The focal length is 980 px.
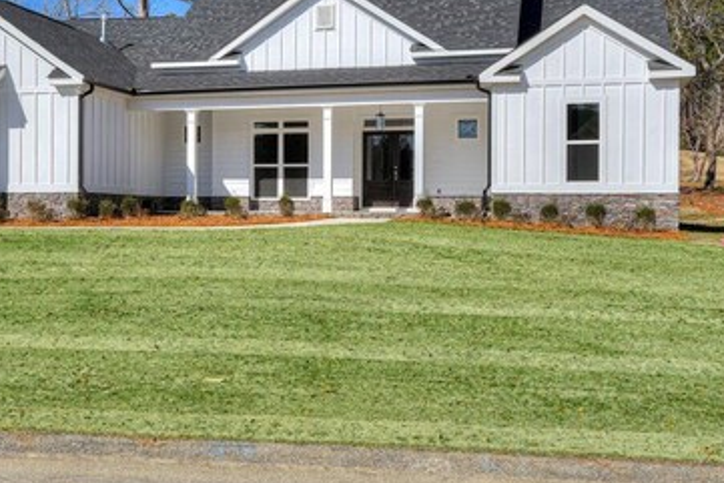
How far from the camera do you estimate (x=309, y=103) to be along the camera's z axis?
853 inches

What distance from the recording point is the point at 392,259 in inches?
537

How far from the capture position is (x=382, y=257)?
13.8 meters

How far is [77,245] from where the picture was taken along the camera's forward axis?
567 inches

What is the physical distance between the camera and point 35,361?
8.15m

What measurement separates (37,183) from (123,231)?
6141 mm

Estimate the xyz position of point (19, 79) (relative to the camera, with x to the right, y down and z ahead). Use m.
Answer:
(-7.66, -3.63, 21.13)

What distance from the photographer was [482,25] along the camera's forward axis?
912 inches

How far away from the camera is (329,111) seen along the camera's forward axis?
70.9 ft

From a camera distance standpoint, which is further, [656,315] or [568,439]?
[656,315]

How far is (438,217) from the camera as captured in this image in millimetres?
19997

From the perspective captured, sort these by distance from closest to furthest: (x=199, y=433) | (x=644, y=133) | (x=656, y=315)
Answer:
(x=199, y=433), (x=656, y=315), (x=644, y=133)

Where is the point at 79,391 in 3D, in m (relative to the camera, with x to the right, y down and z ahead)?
(-2.13, 1.14, 7.28)

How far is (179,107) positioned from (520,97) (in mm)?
7781

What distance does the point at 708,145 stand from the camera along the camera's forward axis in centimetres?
4454

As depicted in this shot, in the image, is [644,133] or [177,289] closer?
[177,289]

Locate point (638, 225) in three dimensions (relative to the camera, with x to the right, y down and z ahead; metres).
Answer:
(5.33, -0.33, 19.71)

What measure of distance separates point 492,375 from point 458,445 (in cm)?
191

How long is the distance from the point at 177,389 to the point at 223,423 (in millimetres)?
1024

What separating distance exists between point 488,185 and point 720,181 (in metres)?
35.8

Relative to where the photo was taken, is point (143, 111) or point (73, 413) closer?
point (73, 413)

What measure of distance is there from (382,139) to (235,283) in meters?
12.1

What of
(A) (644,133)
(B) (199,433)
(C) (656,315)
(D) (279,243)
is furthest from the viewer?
(A) (644,133)
